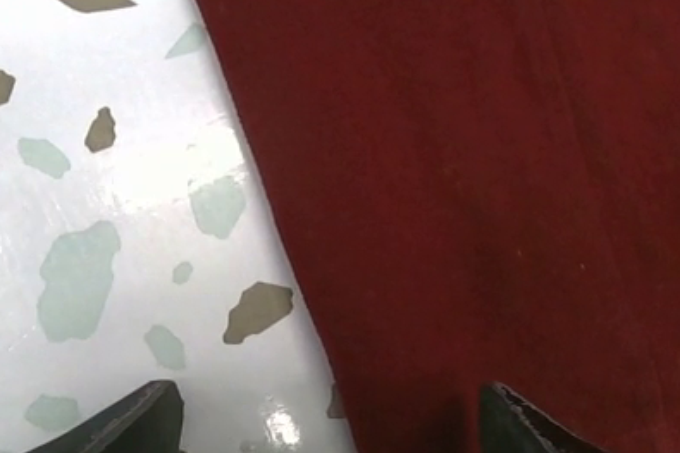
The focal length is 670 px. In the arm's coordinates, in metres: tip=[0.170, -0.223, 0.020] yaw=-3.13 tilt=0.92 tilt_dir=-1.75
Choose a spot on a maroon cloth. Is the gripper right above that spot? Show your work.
Maroon cloth: at (568, 112)
Spot straight below the gripper: (315, 391)
Gap right in the image ≈ 0.067 m
Gap up in the image ≈ 0.072 m
Image right, in the arm's axes = (cos(yaw), sin(yaw)) = (cos(-3.13), sin(-3.13)) = (-1.000, -0.012)
Image up, in the arm's axes = (-sin(yaw), cos(yaw)) = (0.012, -1.000)
Move = gap right * image right + gap up * image up = 0.067 * (-1.000, -0.012) + 0.072 * (0.012, -1.000) = (-0.066, -0.073) m
Target = tip + move = (0.170, -0.223) + (-0.066, -0.073) = (0.104, -0.296) m
Length of the move = sqrt((-0.066)^2 + (-0.073)^2) = 0.098 m
Lined up (within 0.02 m)? 0.098 >= 0.02, so no
